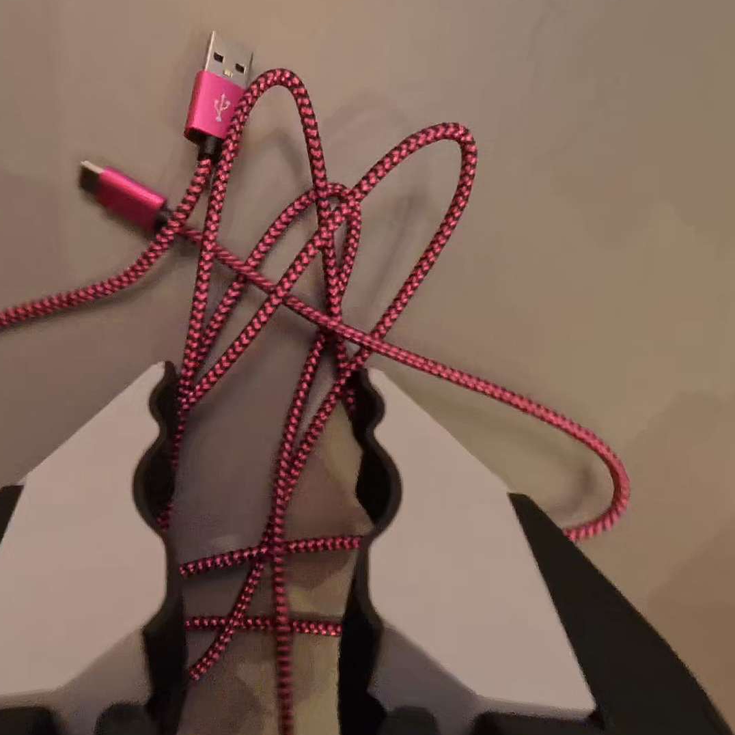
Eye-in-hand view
which one closer to camera, the surface at <178, 230> or the surface at <531, 220>?
[A] the surface at <531, 220>
[B] the surface at <178, 230>
B
How far from the camera would you say the surface at <30, 337> is?
[A] 0.230 meters
[B] 0.140 meters
B
Let me know the depth of the surface at <5, 195>.
[A] 0.096 meters
[B] 0.142 meters
B
How long would a straight line from the surface at <178, 230> to the surface at <5, 195> be?
[A] 0.082 meters
[B] 0.051 meters
B
Need to know if the surface at <235, 606> is further from the camera than the surface at <594, 171>.
[A] Yes
[B] No
B
distance camera the surface at <463, 375>
[A] 0.226 meters
[B] 0.152 meters
B
Work out how far the surface at <30, 337> is from the surface at <531, 220>.
[A] 0.143 meters
[B] 0.383 meters
[C] 0.234 meters
A
